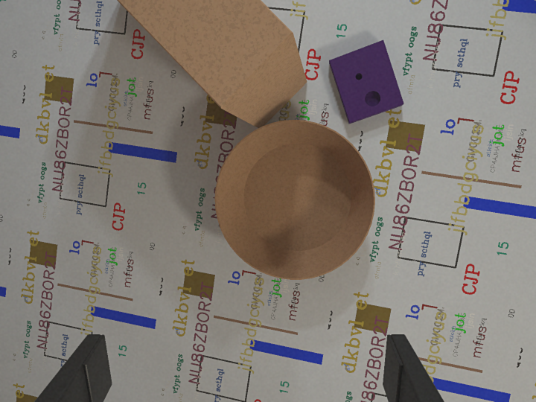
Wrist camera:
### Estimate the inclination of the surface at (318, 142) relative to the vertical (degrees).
24

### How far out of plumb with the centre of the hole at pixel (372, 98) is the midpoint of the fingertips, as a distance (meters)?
0.14

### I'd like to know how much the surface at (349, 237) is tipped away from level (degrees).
67

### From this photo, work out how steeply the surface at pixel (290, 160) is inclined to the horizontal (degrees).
0

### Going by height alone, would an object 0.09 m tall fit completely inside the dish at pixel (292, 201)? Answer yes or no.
No

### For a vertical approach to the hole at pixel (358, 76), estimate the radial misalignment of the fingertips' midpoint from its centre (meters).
0.16

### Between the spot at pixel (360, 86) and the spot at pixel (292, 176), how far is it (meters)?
0.11

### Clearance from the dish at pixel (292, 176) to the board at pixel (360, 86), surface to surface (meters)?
0.03

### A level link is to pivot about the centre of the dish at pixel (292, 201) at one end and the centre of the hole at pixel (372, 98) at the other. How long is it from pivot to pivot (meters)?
0.12

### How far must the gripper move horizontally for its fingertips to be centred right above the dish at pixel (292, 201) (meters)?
0.03

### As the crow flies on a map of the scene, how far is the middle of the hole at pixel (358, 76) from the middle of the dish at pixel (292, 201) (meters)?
0.13

